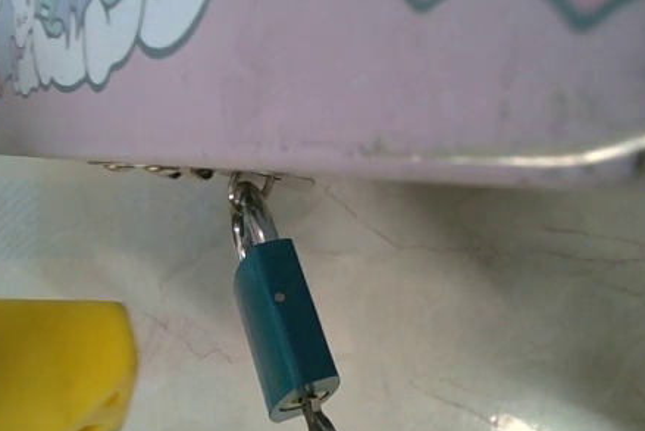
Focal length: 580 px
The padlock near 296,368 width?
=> 0.012 m.
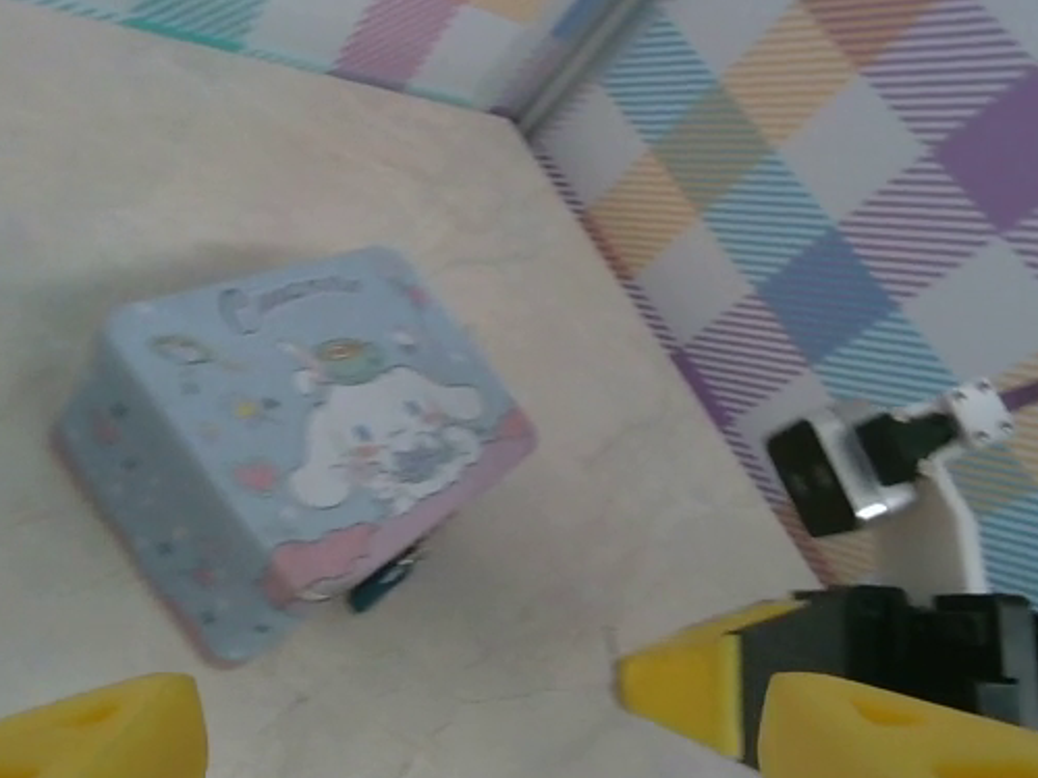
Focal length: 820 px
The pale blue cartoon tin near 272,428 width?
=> 0.128 m.
